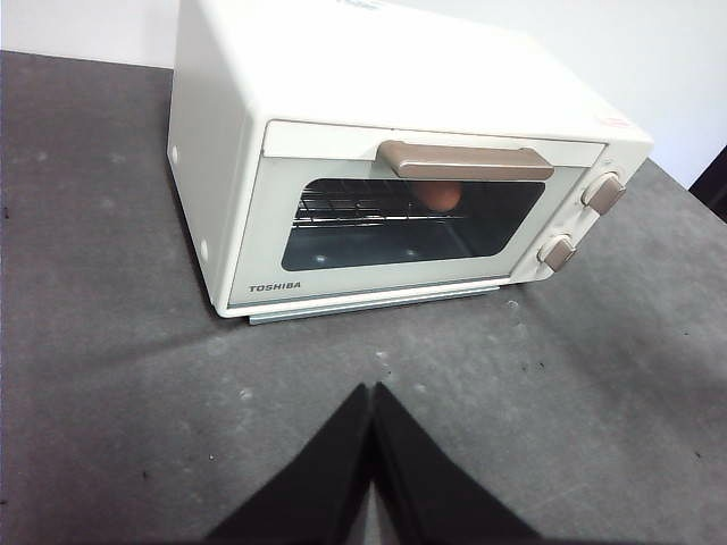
(1) Of the spot at (341,137) and the spot at (34,210), which has the smaller depth?
Solution: the spot at (341,137)
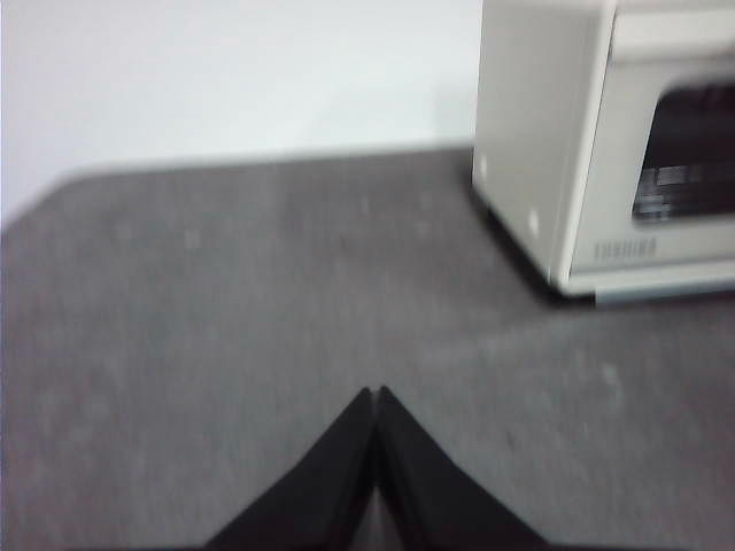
(2) Of the spot at (267,152) and the spot at (594,340), which has the smaller depth?
Solution: the spot at (594,340)
